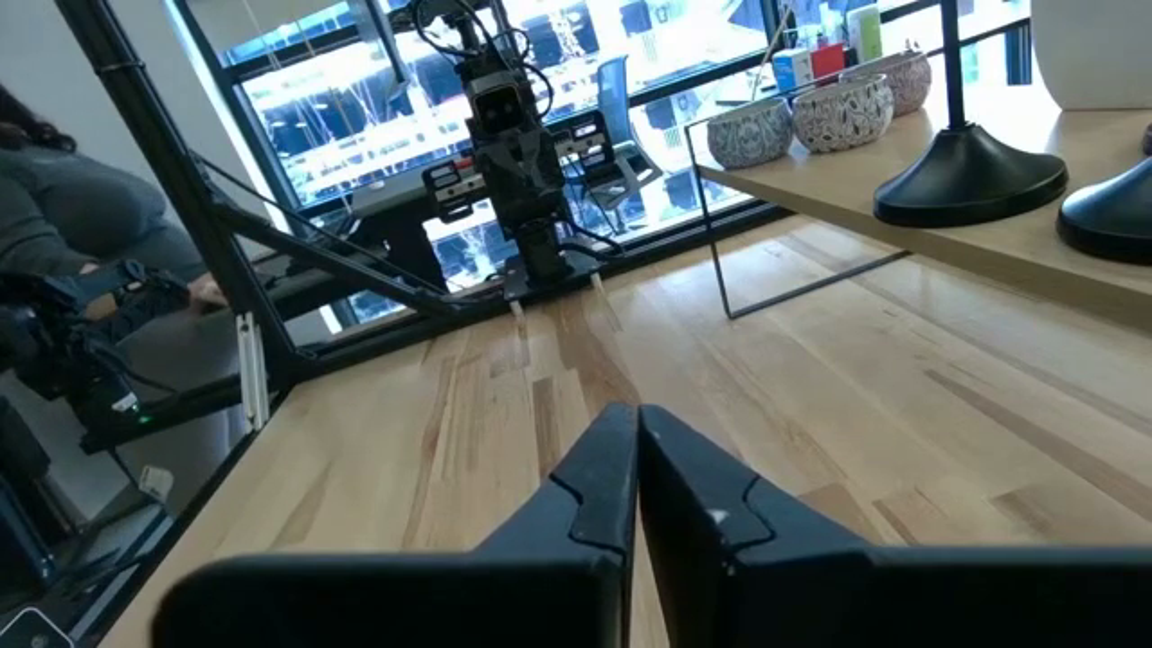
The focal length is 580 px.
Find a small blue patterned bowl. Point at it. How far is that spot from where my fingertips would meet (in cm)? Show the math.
Where the fingertips would meet: at (645, 426), depth ~ 10.9 cm
Small blue patterned bowl: at (749, 132), depth ~ 42.5 cm
Forward = object depth - fingertip depth = 42.5 - 10.9 = 31.6 cm
Right of the fingertips ~ 10.7 cm
Down from the fingertips ~ -16.1 cm
Distance = sqrt(forward**2 + right**2 + down**2) = sqrt(31.6**2 + 10.7**2 + (-16.1)**2) = 37.0 cm
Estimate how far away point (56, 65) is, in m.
2.953
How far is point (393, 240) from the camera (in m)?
1.177
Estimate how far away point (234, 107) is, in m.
3.681
